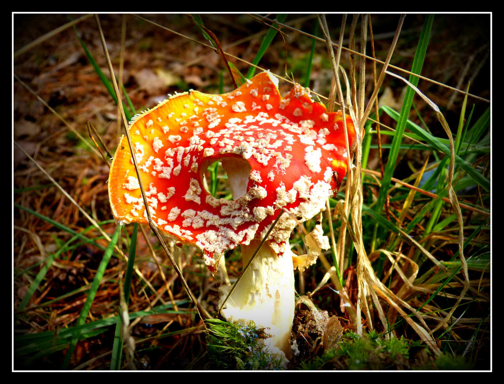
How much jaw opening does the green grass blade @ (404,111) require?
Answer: 0.4 cm
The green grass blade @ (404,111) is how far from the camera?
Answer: 20.6 cm
